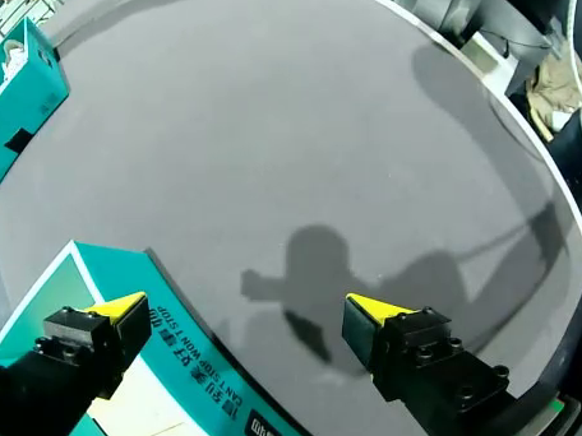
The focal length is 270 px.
excess range of the spot at (126,23) relative to the spot at (387,151) ... 6.5cm
viewer distance to the spot at (211,126) ... 34.8cm
the spot at (443,86) observed depth ... 36.3cm
the spot at (208,26) depth (from camera) ... 38.9cm
est. distance the spot at (211,126) to the spot at (169,72) ... 14.9cm
depth reading for the spot at (169,72) ... 36.9cm
distance between the spot at (443,86) and the spot at (193,19) ... 47.7cm
